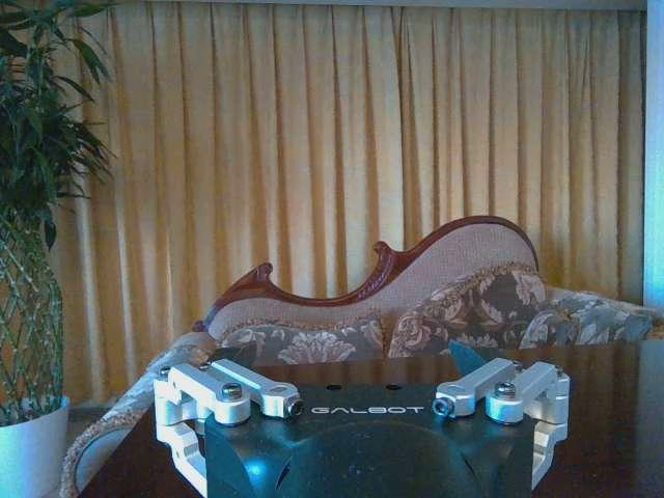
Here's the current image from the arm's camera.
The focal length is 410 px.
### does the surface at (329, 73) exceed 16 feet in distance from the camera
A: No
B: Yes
A

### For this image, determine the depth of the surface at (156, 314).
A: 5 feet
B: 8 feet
B

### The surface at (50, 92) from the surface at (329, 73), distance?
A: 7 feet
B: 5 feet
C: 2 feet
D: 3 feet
B

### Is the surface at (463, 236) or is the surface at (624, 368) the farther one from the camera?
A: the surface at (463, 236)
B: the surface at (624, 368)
A

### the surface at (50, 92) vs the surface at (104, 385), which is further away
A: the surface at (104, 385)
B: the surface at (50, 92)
A

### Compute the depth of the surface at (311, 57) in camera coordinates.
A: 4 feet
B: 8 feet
B

